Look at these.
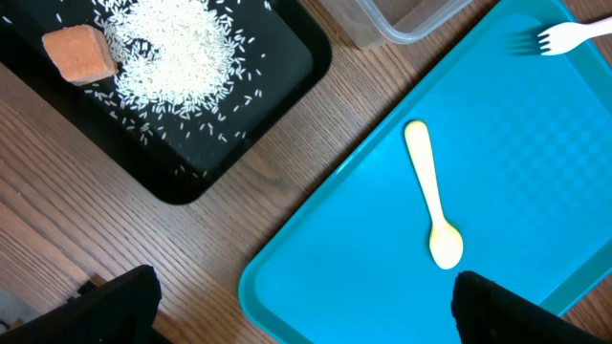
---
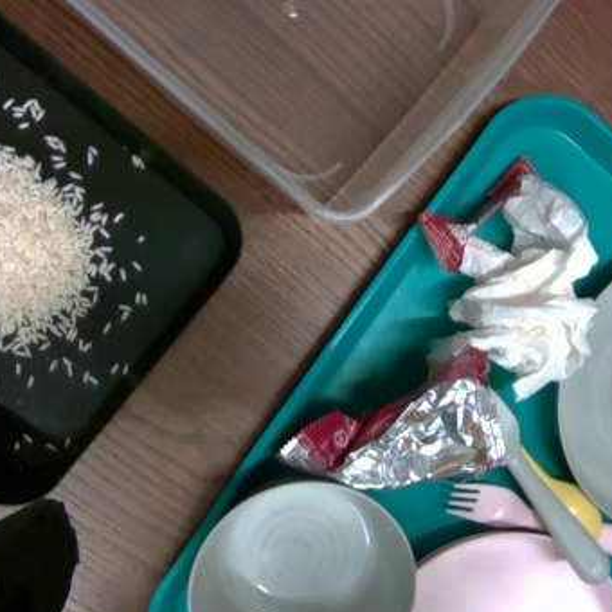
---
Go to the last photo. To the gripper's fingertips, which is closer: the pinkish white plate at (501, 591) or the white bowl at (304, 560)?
white bowl
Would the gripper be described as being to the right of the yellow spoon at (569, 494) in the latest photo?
no
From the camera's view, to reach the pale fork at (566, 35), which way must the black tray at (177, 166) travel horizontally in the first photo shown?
right
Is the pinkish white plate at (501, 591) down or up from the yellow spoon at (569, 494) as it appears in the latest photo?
down
